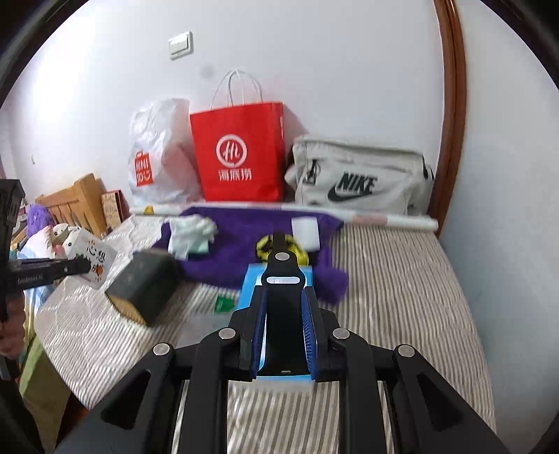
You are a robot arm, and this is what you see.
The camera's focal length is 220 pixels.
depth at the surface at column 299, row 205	49cm
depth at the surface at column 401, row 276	34cm
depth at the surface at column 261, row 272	28cm
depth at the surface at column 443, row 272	34cm
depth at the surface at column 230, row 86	49cm
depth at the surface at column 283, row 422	17cm
